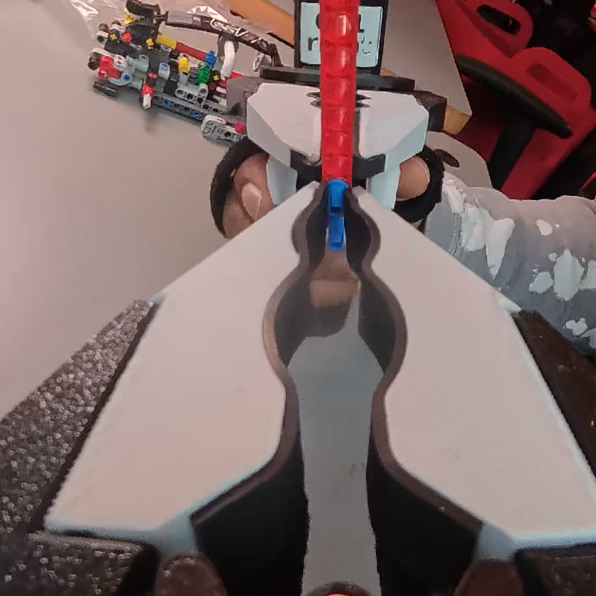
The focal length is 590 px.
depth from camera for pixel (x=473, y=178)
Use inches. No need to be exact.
26 in

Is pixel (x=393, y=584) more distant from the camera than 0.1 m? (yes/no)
yes

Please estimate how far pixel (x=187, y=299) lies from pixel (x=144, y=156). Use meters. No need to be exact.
0.33 m

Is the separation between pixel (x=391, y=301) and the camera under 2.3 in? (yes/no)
no

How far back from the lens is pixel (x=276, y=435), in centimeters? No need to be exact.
8 cm

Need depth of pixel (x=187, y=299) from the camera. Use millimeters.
99 mm

